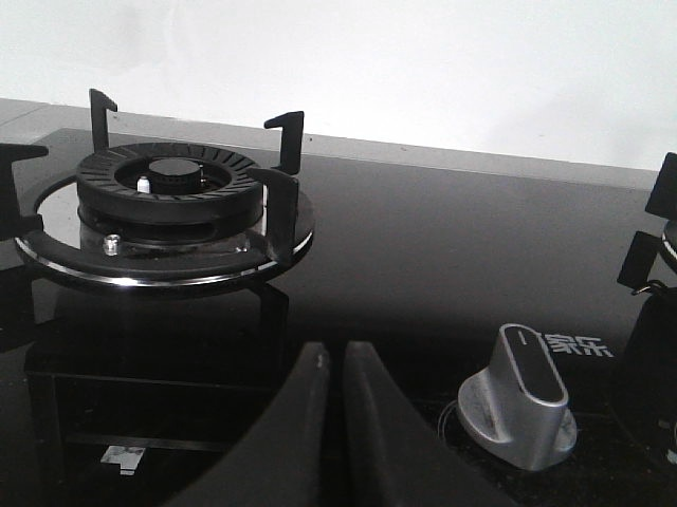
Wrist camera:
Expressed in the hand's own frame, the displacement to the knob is 2.4 inches right, 1.7 inches down and 1.9 inches forward.
